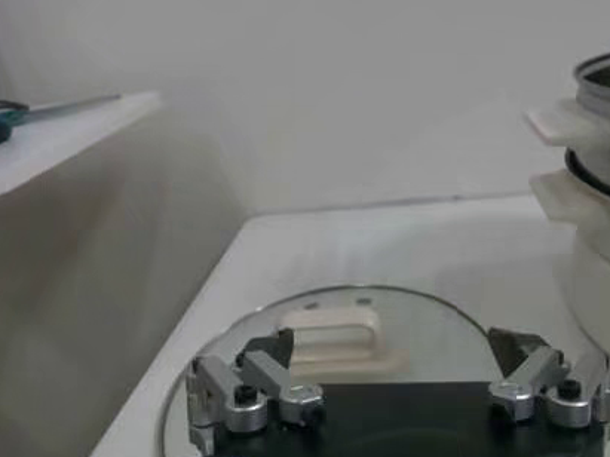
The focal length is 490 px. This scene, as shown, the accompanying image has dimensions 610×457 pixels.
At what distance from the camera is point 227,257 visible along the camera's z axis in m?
0.66

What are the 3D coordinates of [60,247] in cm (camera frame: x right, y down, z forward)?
(-40.2, 3.1, 86.4)

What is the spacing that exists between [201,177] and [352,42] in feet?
0.99

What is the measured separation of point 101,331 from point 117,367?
0.282 feet

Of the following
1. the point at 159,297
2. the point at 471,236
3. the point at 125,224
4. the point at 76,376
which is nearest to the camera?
the point at 471,236

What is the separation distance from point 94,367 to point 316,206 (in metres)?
0.56

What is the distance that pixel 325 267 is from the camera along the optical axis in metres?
0.59

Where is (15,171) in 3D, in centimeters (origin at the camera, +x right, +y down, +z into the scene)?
(-20.8, -4.2, 38.1)

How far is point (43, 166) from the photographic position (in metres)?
0.41

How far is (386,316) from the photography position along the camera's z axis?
47.6cm

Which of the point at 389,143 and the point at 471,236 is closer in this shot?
the point at 471,236

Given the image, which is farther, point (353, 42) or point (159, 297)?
point (159, 297)

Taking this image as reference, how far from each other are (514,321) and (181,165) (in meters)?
0.53

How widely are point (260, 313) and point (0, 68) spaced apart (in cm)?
52.9

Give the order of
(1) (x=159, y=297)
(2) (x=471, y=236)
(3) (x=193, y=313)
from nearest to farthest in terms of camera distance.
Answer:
(3) (x=193, y=313) < (2) (x=471, y=236) < (1) (x=159, y=297)

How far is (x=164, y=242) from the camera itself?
2.714ft

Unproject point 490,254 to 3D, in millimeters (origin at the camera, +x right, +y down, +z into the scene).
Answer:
(219, 31, 552)

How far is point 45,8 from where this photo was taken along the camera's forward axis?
0.68m

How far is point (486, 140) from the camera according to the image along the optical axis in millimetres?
659

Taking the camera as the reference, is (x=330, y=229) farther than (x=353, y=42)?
Yes

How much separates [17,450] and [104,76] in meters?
0.89

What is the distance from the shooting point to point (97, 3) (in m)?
0.67

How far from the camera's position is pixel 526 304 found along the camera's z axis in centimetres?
45.8
